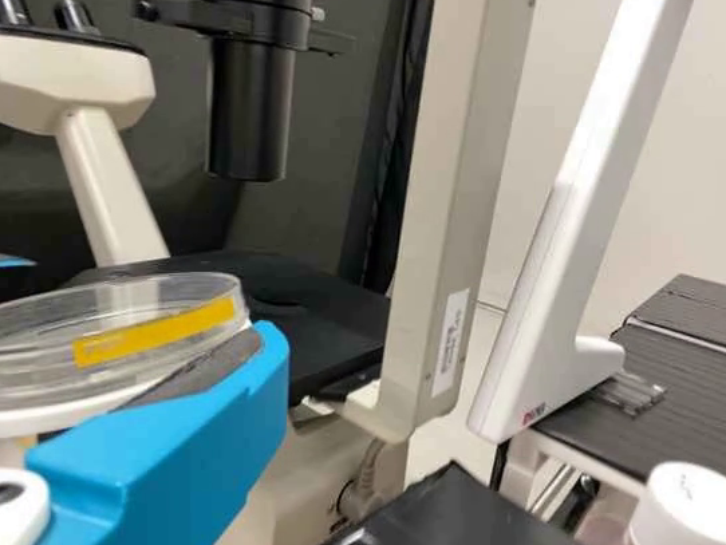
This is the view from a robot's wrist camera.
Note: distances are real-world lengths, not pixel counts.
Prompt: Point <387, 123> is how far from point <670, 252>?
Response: about 20.5 inches

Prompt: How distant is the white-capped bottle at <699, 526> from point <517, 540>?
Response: about 2.4 inches

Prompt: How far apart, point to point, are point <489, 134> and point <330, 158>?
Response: about 32.6 inches

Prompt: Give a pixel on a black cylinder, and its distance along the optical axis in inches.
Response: <247, 109>, 12.5 inches

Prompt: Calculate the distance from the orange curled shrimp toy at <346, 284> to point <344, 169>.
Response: not in the image

